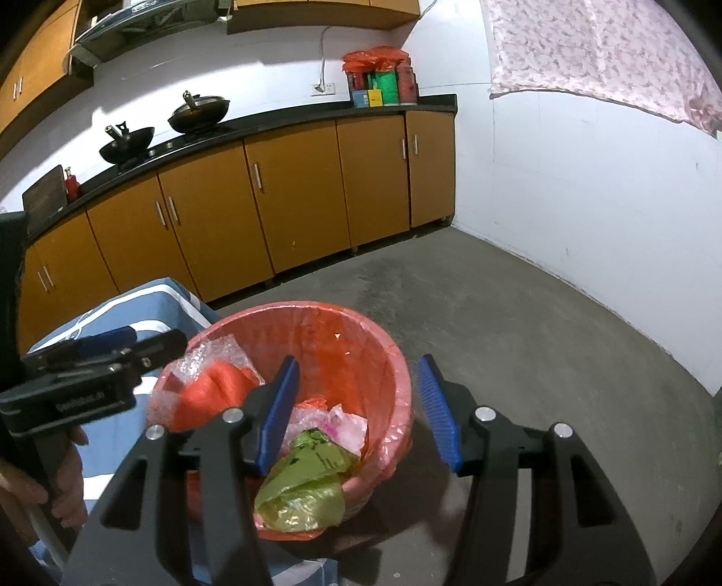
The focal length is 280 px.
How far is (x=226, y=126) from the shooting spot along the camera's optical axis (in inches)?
48.96

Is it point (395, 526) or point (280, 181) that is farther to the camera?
point (280, 181)

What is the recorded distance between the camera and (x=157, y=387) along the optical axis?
0.24m

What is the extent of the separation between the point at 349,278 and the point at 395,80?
1.28 m

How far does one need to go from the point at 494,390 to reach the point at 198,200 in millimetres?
1266

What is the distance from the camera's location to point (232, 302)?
48.89 inches

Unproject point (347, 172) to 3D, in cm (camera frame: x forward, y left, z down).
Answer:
(119.9, 5.8, -56.3)

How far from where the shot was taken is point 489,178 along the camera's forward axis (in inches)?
50.95

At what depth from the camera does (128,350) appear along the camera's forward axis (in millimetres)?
102

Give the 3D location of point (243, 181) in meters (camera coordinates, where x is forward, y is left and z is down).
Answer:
(1.001, 0.475, -0.462)

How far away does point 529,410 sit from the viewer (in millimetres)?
637

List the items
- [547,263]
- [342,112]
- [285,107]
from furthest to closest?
1. [285,107]
2. [547,263]
3. [342,112]

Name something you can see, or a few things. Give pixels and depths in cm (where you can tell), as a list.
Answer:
- green bag (302, 487)
- bin (289, 309): 34.7 cm
- bubble wrap (203, 356): 25.4 cm

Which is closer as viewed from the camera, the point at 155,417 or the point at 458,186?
the point at 155,417

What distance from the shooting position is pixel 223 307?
122.4 centimetres

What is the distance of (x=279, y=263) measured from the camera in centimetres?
126.3

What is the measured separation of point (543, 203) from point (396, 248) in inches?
32.74

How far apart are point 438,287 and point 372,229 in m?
0.48
